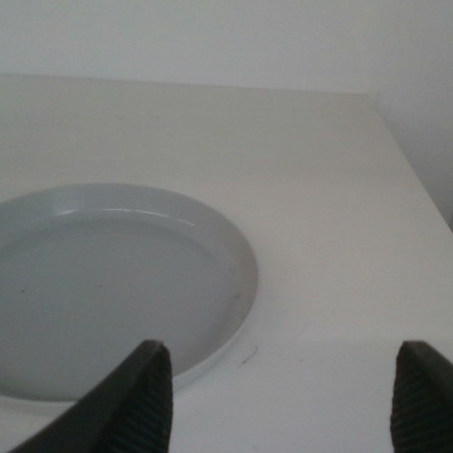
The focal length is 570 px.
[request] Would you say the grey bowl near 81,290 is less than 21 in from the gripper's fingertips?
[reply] Yes.
